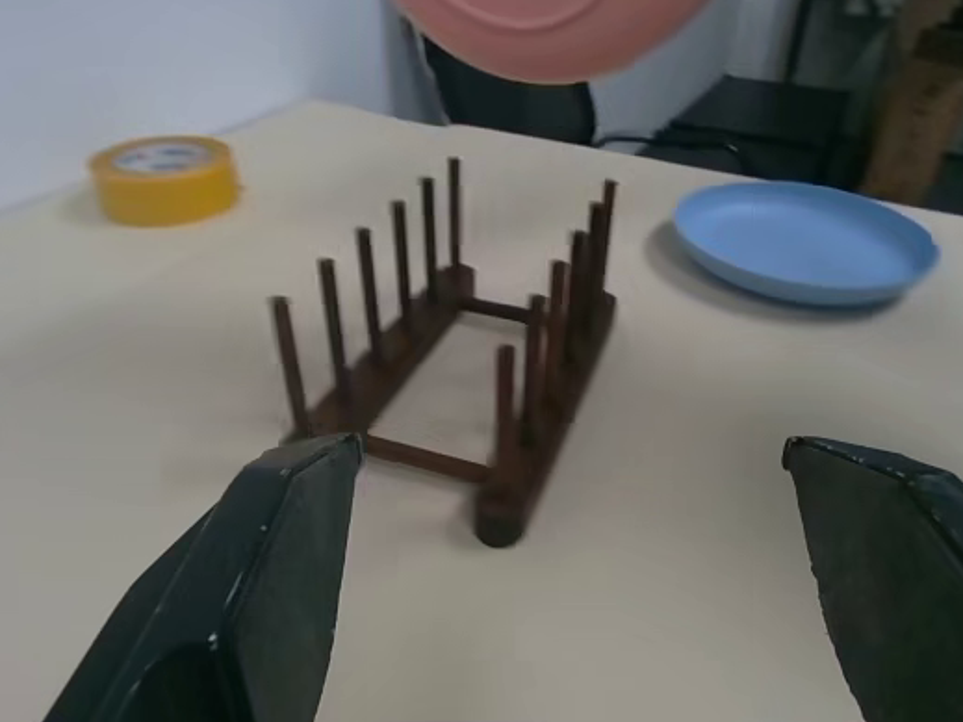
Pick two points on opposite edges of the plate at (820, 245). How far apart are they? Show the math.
True size ≈ 17.5 cm
Edges: (677, 225), (936, 262)
Size in the image = √((936 - 677)² + (262 - 225)²) = 262 px
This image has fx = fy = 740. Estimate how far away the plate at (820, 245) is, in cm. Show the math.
Distance from the camera = focal length · true size / size in the image = 740 · 17.5 / 262 = 49.4 cm
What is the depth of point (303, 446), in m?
0.091
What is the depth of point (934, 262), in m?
0.482
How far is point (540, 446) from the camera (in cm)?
32.5
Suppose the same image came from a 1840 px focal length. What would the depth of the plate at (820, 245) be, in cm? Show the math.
Distance from the camera = focal length · true size / size in the image = 1840 · 17.5 / 262 = 122.9 cm
